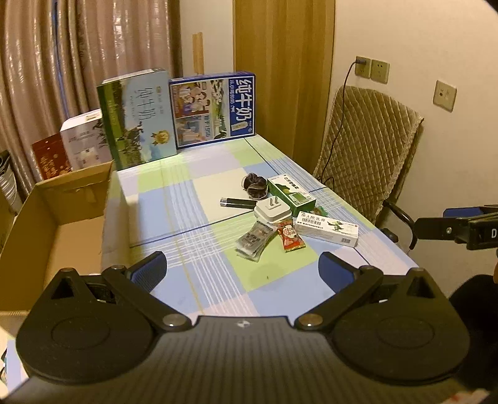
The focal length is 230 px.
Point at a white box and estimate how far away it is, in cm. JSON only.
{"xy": [310, 225], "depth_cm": 42.9}
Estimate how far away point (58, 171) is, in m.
0.535
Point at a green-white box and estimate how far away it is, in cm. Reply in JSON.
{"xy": [282, 185], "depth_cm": 52.4}
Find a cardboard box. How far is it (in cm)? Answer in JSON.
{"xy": [135, 107], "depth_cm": 56.0}
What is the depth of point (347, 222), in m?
0.468
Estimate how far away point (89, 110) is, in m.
1.208
